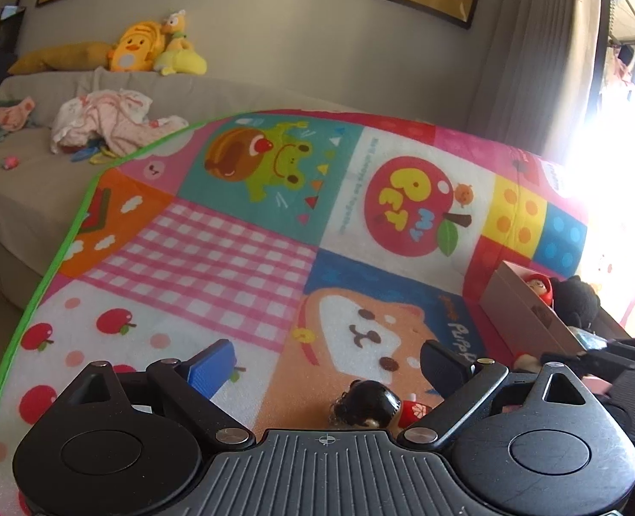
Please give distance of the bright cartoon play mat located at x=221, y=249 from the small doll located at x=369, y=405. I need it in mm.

Looks like 237 mm.

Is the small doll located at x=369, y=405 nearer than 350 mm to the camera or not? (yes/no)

Yes

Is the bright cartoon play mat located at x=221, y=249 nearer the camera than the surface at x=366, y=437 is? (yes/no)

No

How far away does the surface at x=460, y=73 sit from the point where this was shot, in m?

I'd say 1.02 m.

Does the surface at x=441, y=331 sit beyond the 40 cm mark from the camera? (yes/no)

No

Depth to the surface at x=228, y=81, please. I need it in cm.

Approximately 95 cm.

